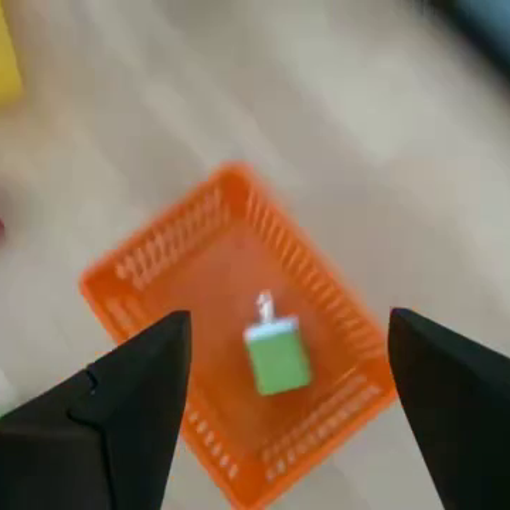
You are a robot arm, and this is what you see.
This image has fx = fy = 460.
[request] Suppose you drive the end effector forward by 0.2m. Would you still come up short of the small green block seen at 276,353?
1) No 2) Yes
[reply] 1
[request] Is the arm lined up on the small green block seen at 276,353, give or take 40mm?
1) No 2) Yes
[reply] 1
